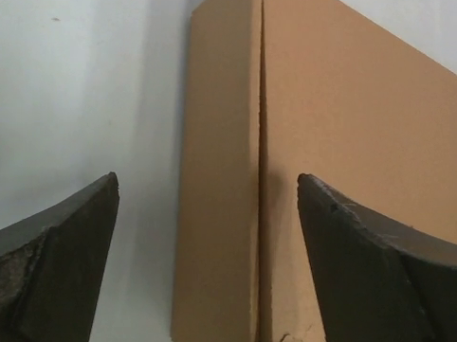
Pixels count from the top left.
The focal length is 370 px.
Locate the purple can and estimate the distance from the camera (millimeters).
No purple can in view, so I can't say.
